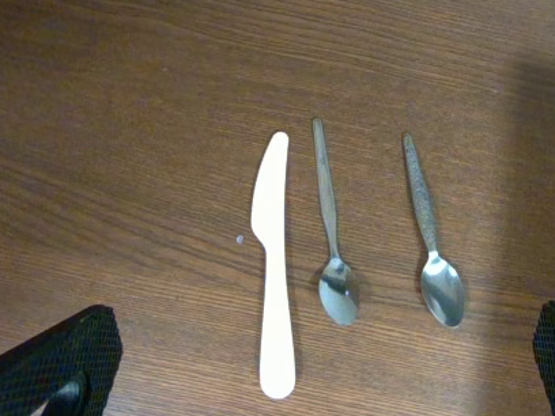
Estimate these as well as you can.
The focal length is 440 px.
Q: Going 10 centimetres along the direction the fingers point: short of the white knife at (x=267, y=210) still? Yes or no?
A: Yes.
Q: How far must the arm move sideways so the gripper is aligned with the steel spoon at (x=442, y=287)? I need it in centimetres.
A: 7.6 centimetres right, more or less.
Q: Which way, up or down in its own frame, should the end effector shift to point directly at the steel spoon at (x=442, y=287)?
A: It's down.
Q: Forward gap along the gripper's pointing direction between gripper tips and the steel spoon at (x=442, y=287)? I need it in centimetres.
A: 16.3 centimetres in the pointing direction.
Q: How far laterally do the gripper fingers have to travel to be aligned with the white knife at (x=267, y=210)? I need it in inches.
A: From here, 1.7 inches left.
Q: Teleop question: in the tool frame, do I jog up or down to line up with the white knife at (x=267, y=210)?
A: Shift down.
